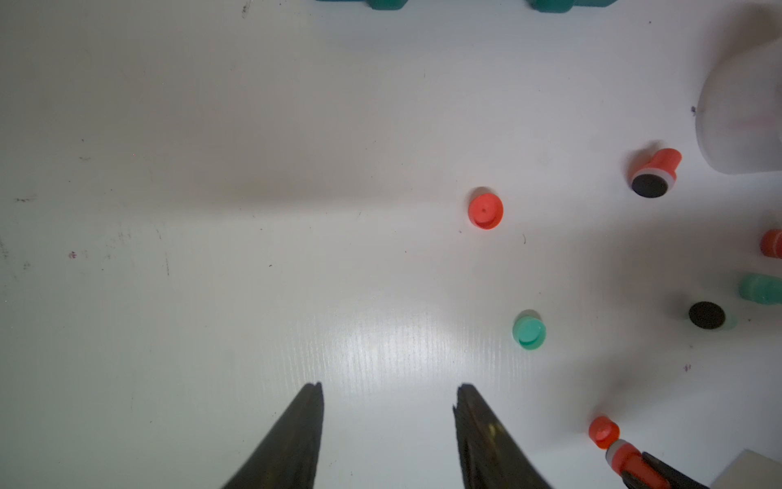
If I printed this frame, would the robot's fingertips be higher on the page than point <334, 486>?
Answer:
yes
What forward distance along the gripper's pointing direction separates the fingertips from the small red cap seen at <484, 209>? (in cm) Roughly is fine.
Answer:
14
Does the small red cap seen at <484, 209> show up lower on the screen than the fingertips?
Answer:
no
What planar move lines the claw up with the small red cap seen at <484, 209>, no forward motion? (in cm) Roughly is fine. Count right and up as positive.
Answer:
(+8, +1)
